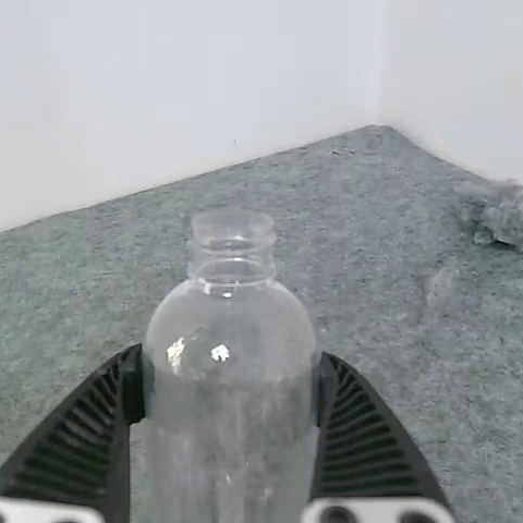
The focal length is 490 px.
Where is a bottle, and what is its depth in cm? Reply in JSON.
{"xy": [231, 356], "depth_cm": 11.2}
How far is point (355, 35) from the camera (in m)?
0.490
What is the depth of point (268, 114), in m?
0.494
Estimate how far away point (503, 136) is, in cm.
43.3
